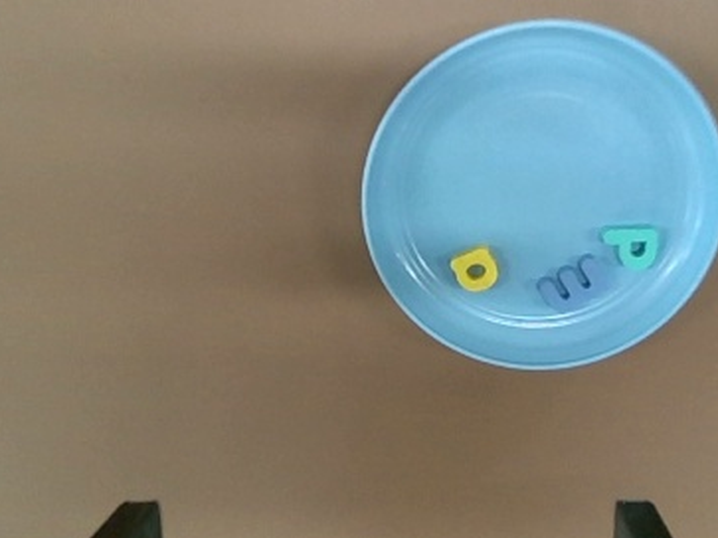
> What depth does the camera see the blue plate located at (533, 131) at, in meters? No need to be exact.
0.41 m
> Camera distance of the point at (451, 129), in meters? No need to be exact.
0.41 m
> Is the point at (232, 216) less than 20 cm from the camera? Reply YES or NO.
NO
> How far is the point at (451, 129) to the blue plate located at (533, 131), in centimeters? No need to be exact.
4 cm
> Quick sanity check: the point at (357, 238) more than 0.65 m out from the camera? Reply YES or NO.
NO
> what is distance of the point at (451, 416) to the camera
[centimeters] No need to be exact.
49 cm
